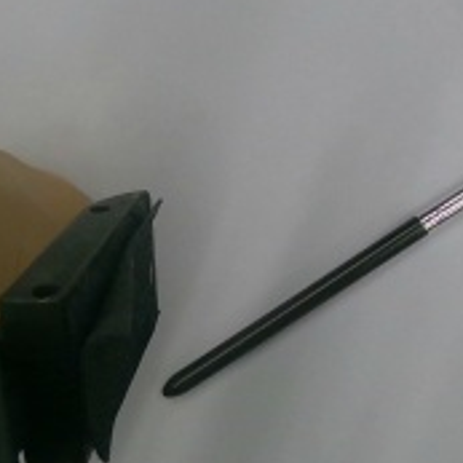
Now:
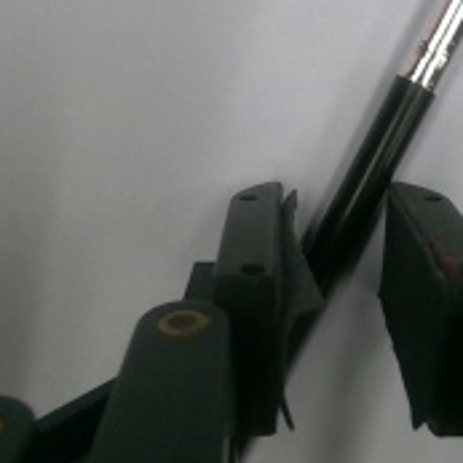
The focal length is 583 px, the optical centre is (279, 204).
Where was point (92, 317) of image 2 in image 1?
[219, 302]
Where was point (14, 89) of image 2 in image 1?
[208, 174]
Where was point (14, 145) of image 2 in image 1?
[201, 202]
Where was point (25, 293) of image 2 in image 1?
[185, 282]
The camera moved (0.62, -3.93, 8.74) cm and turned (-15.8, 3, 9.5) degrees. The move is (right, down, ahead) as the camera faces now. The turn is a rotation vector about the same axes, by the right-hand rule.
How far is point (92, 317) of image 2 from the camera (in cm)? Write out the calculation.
In image 1: (219, 302)
Lens distortion: small
With the camera's turn undone = (219, 302) rotated by (15.8, -3, -9.5) degrees = (192, 152)
Disparity in y = 152 - 317 = -165 px
Pixels from centre = 152 - 204 = -52 px
Depth = (focal length * move down - pixels from centre * move ahead) / disparity = (583 * (-3.93) - (-52) * 8.74) / (-165) = (-2291.19 - (-454.48)) / (-165) = -1836.71 / (-165) = 11.1 cm
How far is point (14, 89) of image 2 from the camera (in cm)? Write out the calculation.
In image 1: (208, 174)
Lens distortion: small
With the camera's turn undone = (208, 174) rotated by (15.8, -3, -9.5) degrees = (154, 22)
Disparity in x = 154 - 14 = 140 px
Pixels from centre = 154 - 279 = -125 px
Depth = (focal length * move right - pixels from centre * move ahead) / disparity = (583 * 0.62 - (-125) * 8.74) / 140 = (361.46 - (-1092.5)) / 140 = 1453.96 / 140 = 10.4 cm
